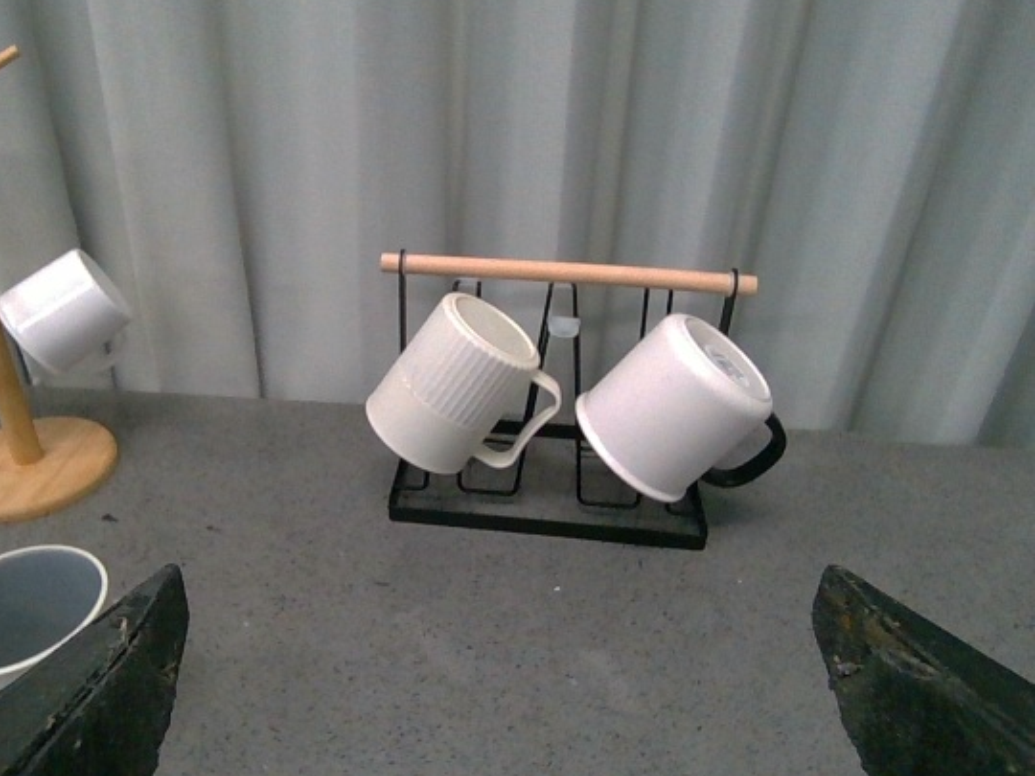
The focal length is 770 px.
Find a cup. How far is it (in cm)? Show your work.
Location: (470, 361)
Endpoints: (417, 465), (519, 328)
Size in pixels = sqrt((519 - 417)^2 + (465 - 328)^2) = 171 px
True size ≈ 11.2 cm
Distance from the camera = focal length * true size / size in pixels = 770 * 11.2 / 171 = 50.4 cm
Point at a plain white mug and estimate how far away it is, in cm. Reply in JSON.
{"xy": [683, 399], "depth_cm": 44.7}
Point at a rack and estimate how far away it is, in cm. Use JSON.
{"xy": [560, 491], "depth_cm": 58.3}
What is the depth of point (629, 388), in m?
0.469
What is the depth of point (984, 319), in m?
0.602
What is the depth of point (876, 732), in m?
0.086
